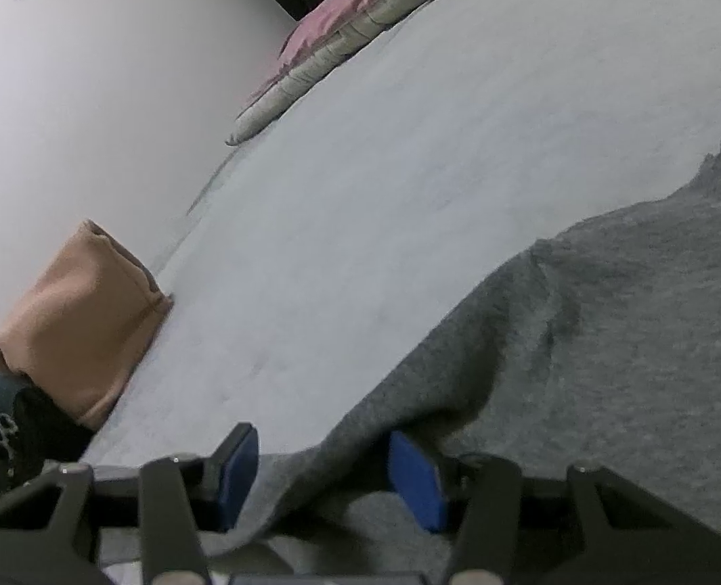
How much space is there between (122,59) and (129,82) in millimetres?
115

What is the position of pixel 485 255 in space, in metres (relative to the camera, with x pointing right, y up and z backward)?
(0.055, 0.016, -0.215)

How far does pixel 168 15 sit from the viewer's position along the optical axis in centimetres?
183.2

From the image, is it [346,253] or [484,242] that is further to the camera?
[346,253]

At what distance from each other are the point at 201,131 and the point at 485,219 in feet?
6.13

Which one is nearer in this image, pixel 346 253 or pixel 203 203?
pixel 346 253

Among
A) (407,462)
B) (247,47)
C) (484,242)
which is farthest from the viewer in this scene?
(247,47)

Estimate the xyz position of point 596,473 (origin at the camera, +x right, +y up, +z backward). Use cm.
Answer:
(4.6, -3.4, -8.5)

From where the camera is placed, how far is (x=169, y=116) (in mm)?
1785

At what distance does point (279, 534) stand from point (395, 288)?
13.8 cm

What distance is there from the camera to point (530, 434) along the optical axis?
0.13m

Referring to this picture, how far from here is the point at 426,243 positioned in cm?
25.7

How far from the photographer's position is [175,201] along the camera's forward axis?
5.751 feet

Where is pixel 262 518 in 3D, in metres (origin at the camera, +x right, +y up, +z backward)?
(-0.032, -0.076, -0.154)

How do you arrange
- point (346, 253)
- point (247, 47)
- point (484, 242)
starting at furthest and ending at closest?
point (247, 47) → point (346, 253) → point (484, 242)

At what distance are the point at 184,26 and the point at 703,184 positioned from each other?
88.36 inches

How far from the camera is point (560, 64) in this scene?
0.904 ft

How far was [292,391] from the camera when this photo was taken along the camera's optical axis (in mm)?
260

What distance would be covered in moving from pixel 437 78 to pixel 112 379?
1.660 feet

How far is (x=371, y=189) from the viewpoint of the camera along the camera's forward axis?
0.37 metres

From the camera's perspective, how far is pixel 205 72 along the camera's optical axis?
1904 mm

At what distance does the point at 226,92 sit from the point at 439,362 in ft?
6.84
